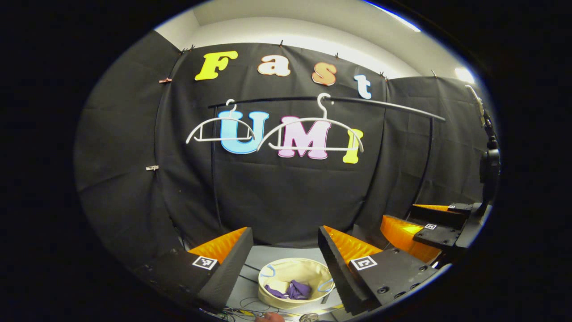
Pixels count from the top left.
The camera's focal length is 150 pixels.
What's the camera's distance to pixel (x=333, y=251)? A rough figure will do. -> I'd estimate 8 cm.
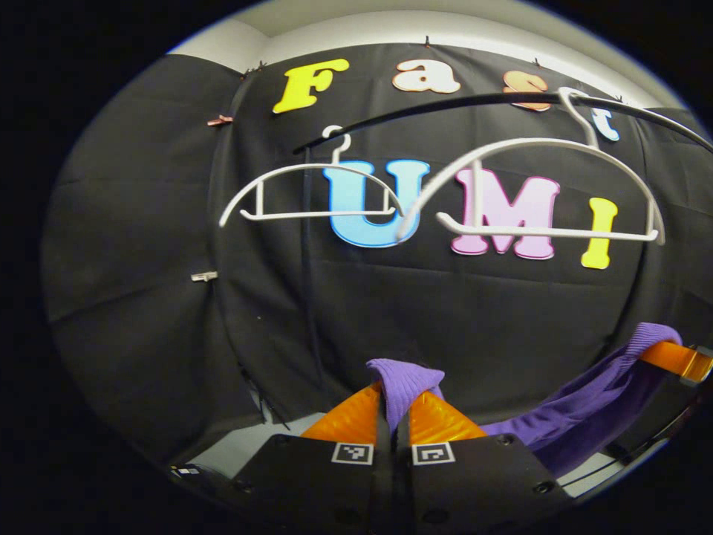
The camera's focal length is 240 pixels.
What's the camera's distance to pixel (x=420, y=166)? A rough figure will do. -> I'd estimate 62 cm.
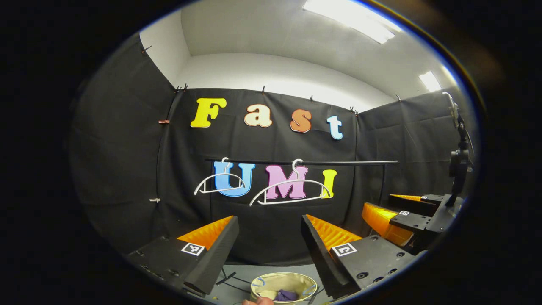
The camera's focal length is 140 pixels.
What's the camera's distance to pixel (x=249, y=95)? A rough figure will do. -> I'd estimate 82 cm.
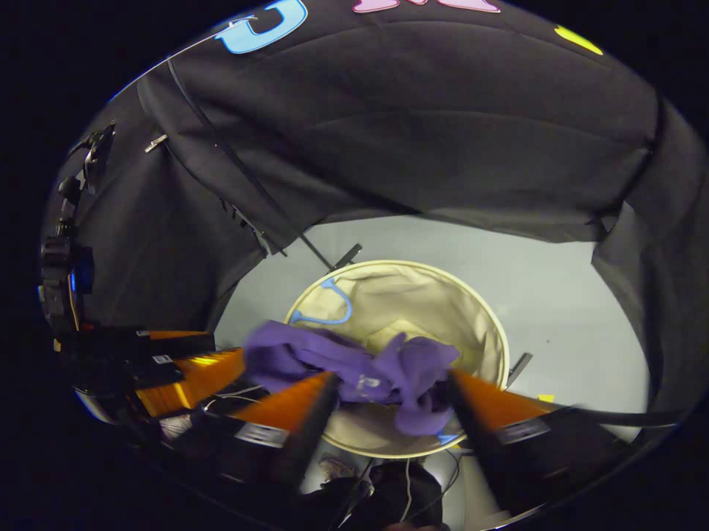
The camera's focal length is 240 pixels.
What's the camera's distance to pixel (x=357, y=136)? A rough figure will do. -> I'd estimate 58 cm.
